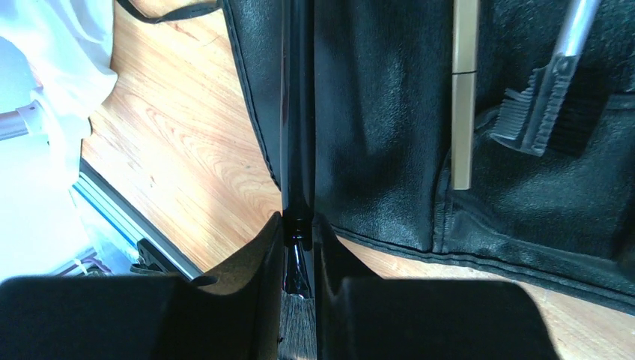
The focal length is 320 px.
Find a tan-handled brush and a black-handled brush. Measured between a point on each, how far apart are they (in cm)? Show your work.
Tan-handled brush: pixel (466, 30), depth ≈ 9.3 cm
Black-handled brush: pixel (298, 166), depth ≈ 12.7 cm
Gap across the image ≈ 6.4 cm
Depth gap = 12.7 − 9.3 = 3.4 cm
Straight-line distance = √(gap across the image² + depth gap²) = √(6.4² + 3.4²) = 7.2 cm
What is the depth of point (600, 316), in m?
0.119
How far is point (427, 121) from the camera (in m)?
0.118
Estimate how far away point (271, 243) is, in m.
0.101
